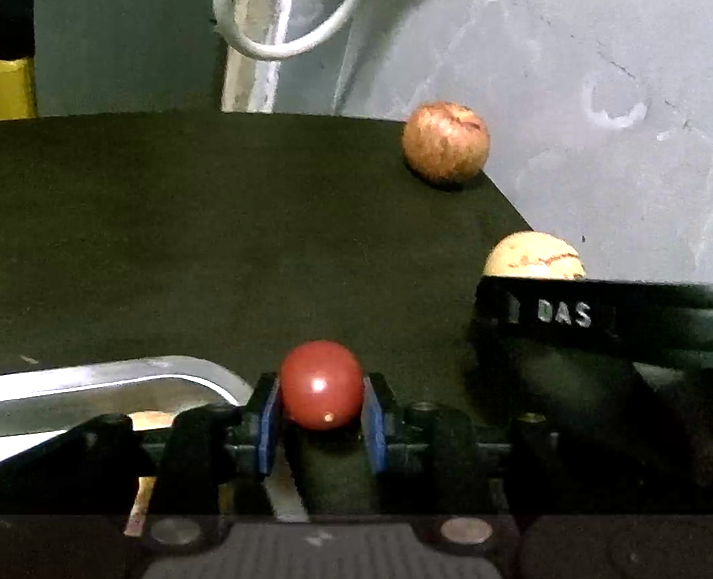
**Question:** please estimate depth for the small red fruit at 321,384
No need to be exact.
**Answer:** 152 mm.

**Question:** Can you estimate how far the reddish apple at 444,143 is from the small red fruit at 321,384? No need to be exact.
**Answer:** Estimated: 238 mm.

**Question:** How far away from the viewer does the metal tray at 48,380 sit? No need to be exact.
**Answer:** 167 mm or so.

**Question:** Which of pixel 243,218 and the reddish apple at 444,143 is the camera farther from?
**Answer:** Probably the reddish apple at 444,143.

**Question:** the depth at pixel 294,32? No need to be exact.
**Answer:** Roughly 583 mm from the viewpoint.

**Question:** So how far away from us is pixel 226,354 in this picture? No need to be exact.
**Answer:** 219 mm from the camera.

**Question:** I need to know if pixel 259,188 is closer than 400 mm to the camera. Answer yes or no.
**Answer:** yes

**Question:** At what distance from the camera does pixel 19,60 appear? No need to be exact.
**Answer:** About 1076 mm.

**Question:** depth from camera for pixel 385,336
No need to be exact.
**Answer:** That's 252 mm.

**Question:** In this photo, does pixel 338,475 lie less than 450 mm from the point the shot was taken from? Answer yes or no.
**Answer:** yes

